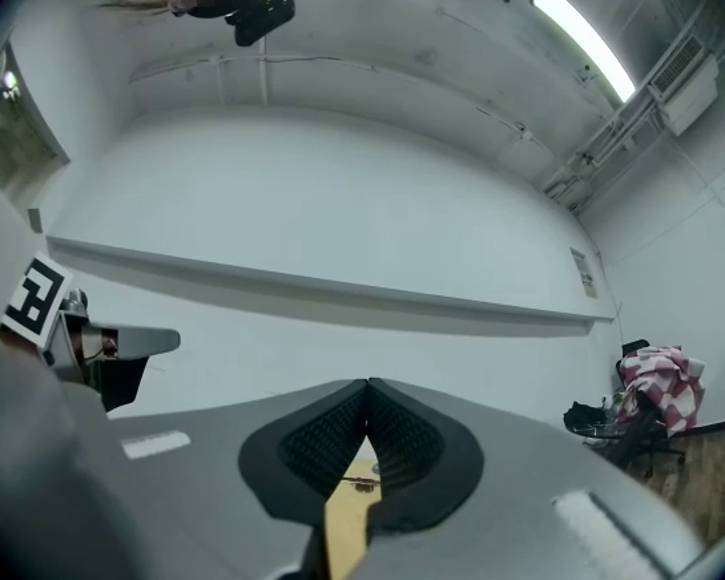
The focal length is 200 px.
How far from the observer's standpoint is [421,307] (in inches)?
41.71

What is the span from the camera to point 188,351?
2.446 ft

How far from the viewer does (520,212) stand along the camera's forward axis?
4.646 feet

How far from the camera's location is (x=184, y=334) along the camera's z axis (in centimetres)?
76.6

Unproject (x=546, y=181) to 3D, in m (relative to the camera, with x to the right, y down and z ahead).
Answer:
(2.106, -1.224, 1.628)

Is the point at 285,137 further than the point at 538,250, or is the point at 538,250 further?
the point at 538,250

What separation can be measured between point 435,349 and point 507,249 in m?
0.859

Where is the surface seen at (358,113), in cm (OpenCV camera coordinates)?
(-4.4, -155.4, 142.2)

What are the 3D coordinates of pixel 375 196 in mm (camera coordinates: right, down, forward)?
(75, -540, 1089)

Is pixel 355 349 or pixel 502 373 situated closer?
pixel 355 349

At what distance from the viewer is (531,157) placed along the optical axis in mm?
1461

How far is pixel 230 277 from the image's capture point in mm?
906

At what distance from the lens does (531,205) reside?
5.029ft

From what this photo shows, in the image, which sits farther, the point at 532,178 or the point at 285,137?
the point at 532,178

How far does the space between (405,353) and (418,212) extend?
2.602 feet

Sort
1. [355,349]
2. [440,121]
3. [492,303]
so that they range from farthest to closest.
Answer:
[440,121]
[492,303]
[355,349]

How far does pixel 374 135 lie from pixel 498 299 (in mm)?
1514

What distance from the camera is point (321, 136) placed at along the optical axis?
4.061 ft

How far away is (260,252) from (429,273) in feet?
2.604

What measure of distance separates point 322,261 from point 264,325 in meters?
0.398

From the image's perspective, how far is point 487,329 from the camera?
3.604 ft

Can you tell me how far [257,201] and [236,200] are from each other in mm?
121

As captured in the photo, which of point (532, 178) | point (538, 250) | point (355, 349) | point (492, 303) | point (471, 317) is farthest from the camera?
point (532, 178)
